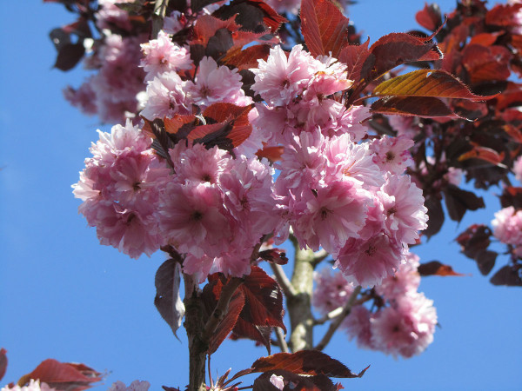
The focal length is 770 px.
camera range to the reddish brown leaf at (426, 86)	53.4 centimetres
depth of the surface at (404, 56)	53.0 centimetres
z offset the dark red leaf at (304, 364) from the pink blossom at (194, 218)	7.7 centimetres
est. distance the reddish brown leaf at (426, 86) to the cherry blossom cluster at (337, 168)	11.4 centimetres
